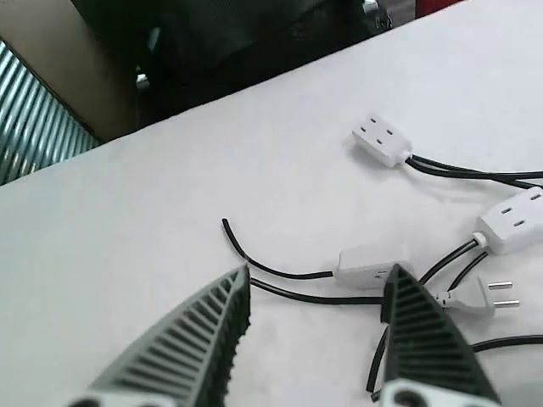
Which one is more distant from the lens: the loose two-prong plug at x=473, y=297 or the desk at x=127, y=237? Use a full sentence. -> For the loose two-prong plug at x=473, y=297 versus the desk at x=127, y=237, the deeper object is the desk.
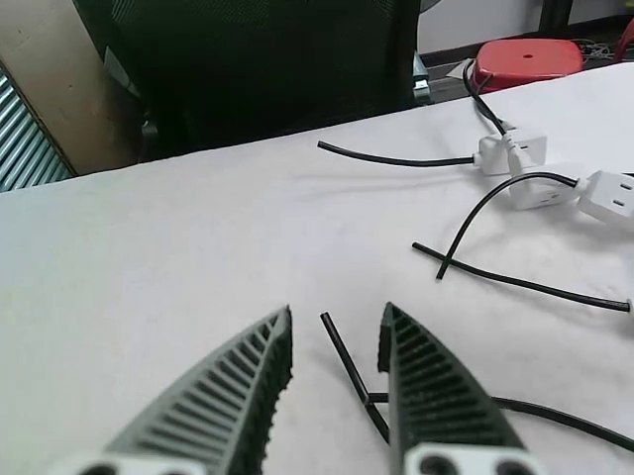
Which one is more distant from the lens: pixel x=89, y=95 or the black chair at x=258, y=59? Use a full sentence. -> For pixel x=89, y=95 versus the black chair at x=258, y=59, the deeper object is pixel x=89, y=95.
